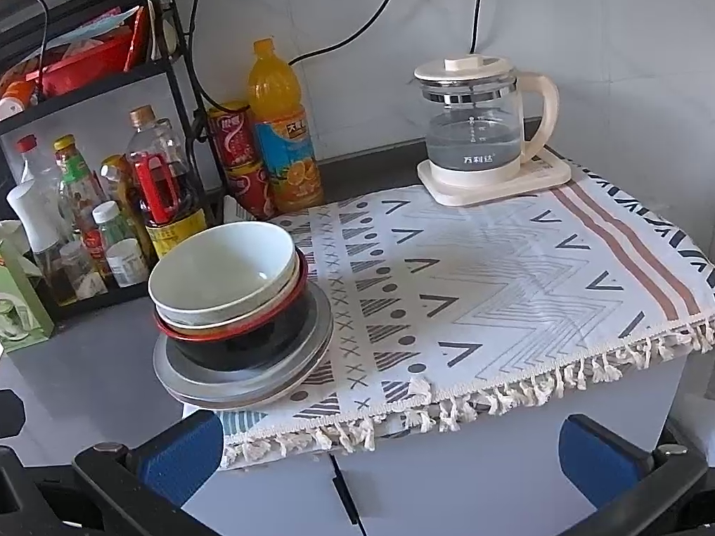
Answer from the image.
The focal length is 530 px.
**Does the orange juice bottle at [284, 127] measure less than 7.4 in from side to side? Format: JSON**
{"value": true}

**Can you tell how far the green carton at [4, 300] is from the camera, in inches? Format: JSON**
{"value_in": 24.5}

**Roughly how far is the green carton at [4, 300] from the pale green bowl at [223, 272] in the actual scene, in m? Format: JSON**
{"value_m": 0.392}

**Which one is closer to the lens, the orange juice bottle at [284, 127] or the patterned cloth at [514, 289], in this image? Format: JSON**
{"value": "patterned cloth"}

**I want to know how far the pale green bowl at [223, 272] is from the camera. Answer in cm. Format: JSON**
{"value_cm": 56.0}

